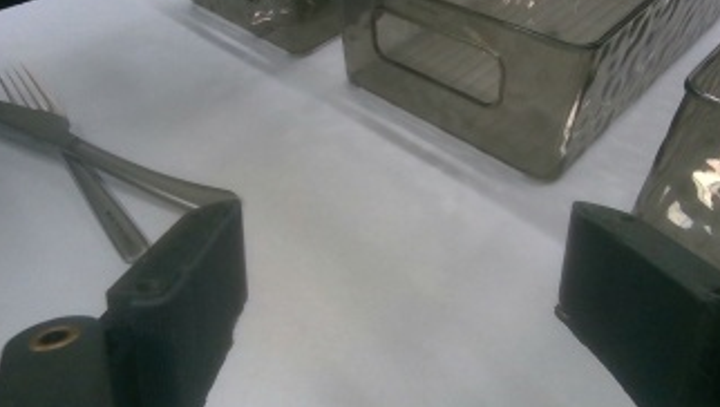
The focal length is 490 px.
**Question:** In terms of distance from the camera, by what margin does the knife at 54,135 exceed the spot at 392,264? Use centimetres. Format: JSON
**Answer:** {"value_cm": 7.5}

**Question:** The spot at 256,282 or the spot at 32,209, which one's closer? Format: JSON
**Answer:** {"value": "spot at 256,282"}

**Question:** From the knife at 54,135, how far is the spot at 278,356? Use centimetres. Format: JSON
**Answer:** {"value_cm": 20.9}

